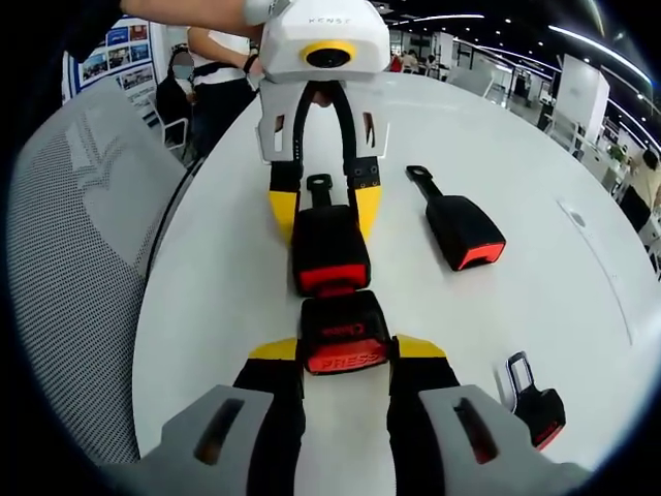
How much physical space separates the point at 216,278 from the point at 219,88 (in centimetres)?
105.7

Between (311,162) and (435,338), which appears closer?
(435,338)

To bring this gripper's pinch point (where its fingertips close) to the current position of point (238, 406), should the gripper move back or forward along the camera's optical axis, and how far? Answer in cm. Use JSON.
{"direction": "back", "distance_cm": 7.4}

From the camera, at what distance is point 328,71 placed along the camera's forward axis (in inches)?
4.11

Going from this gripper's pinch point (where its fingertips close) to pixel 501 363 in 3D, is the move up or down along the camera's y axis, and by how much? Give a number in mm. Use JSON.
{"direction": "down", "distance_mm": 23}

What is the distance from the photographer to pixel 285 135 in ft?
0.45

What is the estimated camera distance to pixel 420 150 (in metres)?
0.30

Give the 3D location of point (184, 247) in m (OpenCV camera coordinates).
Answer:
(-0.162, 0.002, 0.189)

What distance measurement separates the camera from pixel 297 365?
0.274 ft

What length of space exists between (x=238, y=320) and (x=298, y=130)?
0.14 meters

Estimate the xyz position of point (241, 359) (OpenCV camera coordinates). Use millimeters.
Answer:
(-66, 76, 123)

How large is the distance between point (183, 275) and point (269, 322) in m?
0.10

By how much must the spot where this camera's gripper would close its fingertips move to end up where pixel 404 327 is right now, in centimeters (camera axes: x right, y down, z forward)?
(4.0, -0.7, 1.1)

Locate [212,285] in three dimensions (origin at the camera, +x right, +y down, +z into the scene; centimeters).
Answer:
(-10.6, 3.4, 16.0)

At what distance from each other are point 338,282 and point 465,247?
9.6 centimetres

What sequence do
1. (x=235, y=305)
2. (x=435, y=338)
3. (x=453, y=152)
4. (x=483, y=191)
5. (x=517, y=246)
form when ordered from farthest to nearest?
(x=453, y=152)
(x=483, y=191)
(x=517, y=246)
(x=235, y=305)
(x=435, y=338)

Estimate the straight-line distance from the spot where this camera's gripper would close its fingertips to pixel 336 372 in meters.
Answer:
0.02

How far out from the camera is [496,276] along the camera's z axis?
15.5 centimetres

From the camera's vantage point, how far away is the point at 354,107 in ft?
0.44

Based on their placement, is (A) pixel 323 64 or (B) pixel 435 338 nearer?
(A) pixel 323 64

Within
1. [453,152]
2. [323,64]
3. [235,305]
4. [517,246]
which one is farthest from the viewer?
[453,152]

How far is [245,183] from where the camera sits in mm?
255

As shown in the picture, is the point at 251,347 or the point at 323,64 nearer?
the point at 323,64

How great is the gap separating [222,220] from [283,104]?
0.465 ft

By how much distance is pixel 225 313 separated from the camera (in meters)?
0.14

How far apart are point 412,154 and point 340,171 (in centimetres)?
11.7

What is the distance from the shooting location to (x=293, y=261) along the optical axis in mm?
144
